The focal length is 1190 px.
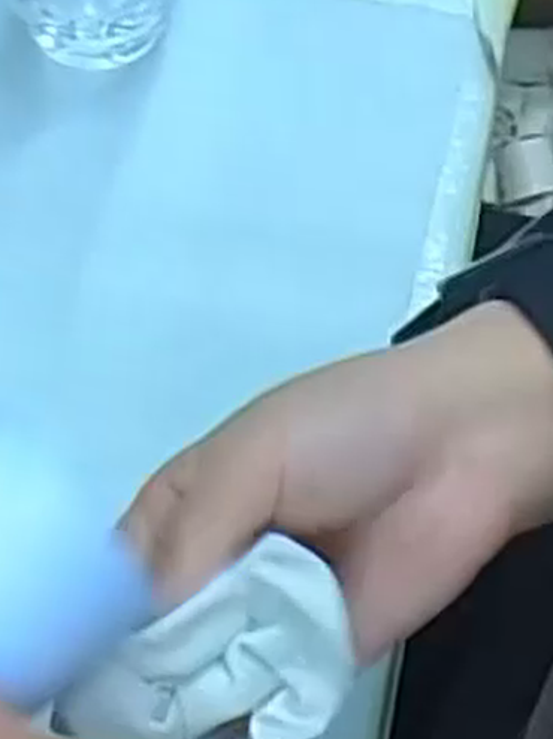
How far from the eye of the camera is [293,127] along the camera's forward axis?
0.469m

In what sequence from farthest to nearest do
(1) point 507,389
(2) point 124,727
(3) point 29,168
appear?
(3) point 29,168
(1) point 507,389
(2) point 124,727

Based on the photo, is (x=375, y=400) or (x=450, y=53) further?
(x=450, y=53)

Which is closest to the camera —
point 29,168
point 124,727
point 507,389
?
point 124,727

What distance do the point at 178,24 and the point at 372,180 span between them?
0.101 meters

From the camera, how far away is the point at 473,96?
0.473 metres

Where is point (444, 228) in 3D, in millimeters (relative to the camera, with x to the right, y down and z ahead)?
(64, -54, 456)

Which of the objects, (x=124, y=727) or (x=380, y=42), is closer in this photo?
(x=124, y=727)

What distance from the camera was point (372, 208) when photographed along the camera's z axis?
459 millimetres

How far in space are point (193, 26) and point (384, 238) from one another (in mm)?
118

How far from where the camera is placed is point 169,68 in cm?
46.7

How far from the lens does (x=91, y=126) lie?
1.511ft

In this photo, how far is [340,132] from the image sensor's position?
469 millimetres

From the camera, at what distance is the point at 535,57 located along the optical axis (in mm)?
1172

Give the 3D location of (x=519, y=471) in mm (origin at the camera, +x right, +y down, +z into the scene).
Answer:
(55, 23, 273)

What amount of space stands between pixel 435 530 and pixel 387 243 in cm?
20.3

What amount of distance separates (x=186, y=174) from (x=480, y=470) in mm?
225

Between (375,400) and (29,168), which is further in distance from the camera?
(29,168)

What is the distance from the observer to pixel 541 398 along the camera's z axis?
0.272 m

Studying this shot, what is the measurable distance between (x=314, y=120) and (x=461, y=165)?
60mm

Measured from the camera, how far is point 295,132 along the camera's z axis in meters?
0.468

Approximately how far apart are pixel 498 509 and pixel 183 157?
0.767 feet

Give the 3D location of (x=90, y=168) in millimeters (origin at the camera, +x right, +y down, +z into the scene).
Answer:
(-72, -78, 452)
